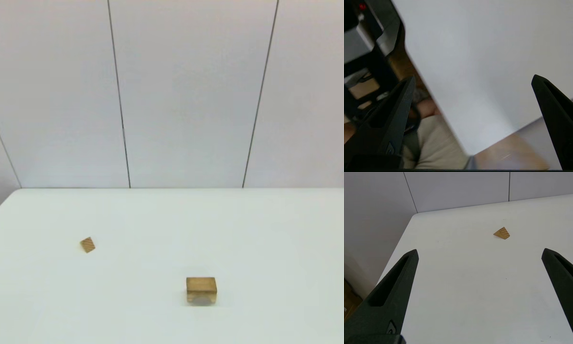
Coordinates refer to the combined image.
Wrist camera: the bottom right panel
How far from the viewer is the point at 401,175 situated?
2.127ft

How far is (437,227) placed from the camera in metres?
0.613

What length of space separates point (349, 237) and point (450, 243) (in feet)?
2.012

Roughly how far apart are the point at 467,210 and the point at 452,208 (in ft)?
0.265

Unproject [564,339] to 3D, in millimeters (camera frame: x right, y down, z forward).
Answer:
(172, 131, 250)

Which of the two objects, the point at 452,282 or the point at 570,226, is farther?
the point at 570,226

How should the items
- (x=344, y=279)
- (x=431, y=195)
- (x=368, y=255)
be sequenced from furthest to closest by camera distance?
1. (x=344, y=279)
2. (x=368, y=255)
3. (x=431, y=195)

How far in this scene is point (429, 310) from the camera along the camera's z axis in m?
0.340

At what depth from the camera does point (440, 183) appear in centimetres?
66.2

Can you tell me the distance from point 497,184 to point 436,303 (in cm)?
53.6

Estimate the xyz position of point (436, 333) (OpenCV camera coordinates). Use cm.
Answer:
(-4.0, 13.7, 29.9)

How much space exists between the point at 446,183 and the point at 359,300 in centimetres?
111.9

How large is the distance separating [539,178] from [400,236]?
0.675 meters

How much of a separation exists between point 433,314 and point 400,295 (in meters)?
0.263

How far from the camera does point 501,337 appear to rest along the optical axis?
0.891ft

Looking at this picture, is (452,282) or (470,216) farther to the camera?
(470,216)

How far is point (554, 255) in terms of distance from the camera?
0.107 meters

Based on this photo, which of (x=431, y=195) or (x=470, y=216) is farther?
(x=431, y=195)

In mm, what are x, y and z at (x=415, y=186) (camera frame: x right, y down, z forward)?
(-169, -284, 675)

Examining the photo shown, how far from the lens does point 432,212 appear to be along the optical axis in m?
0.726

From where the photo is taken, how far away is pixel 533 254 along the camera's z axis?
417 millimetres

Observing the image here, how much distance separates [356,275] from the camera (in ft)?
3.642

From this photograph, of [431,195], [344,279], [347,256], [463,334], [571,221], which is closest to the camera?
[463,334]
